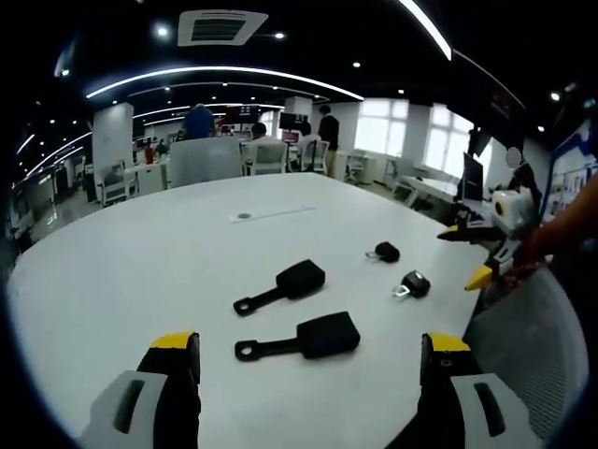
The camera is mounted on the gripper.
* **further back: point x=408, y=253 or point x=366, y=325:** point x=408, y=253
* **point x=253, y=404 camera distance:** 0.155 meters
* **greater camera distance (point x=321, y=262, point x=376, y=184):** point x=376, y=184
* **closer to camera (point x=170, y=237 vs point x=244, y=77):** point x=170, y=237
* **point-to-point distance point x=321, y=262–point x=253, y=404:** 0.296 meters
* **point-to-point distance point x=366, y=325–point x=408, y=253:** 0.275 meters
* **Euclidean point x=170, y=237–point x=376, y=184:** 4.404 meters
